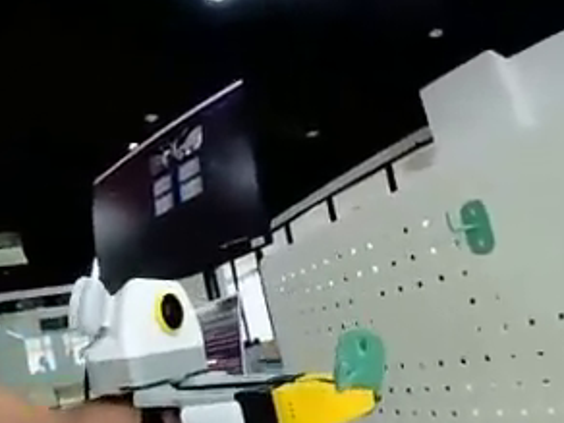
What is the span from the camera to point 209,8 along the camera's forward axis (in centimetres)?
228.9

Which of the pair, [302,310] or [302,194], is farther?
[302,194]

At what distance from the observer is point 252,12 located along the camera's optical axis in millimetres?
2466

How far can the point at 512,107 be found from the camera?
7.983ft

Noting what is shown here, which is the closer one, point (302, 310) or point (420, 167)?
point (302, 310)

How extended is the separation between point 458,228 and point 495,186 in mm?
50

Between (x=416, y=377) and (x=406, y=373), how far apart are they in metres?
0.013

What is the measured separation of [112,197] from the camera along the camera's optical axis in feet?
3.433

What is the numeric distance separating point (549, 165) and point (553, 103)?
8.925ft

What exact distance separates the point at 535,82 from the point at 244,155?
258.8 cm

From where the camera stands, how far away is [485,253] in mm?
296

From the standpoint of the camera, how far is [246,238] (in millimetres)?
772

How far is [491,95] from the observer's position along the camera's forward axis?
8.419ft

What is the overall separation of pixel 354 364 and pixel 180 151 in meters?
0.794

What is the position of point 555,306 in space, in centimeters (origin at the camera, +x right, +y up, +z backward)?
(19.7, -6.9, -24.4)

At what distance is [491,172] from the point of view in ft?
0.953

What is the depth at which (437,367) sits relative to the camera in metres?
0.340

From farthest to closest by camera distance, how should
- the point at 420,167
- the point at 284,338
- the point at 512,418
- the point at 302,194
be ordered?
the point at 302,194
the point at 420,167
the point at 284,338
the point at 512,418

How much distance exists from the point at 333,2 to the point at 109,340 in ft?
8.680

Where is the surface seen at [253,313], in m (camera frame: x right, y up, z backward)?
(-0.422, -1.373, -5.508)

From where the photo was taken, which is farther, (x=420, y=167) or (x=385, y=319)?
(x=420, y=167)

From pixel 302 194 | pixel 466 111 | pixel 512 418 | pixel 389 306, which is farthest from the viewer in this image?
pixel 302 194

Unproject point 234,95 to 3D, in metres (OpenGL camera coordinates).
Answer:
(-0.109, 0.240, -0.838)
